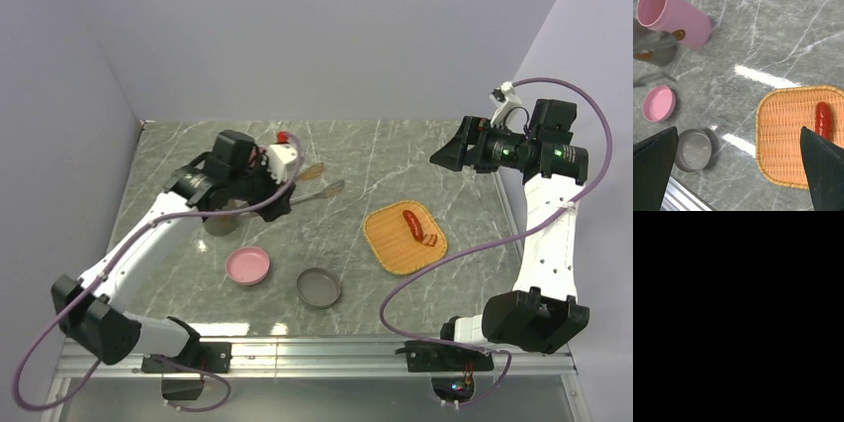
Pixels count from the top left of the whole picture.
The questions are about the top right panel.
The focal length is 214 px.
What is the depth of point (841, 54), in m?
0.423
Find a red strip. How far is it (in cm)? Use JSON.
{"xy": [823, 119], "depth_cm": 39.3}
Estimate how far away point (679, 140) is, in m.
0.568
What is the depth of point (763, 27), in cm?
51.4
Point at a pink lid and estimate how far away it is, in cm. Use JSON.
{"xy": [658, 103], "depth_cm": 65.0}
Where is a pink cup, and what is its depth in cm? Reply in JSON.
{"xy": [676, 17], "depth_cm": 49.2}
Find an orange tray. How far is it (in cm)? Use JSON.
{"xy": [785, 140], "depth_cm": 44.9}
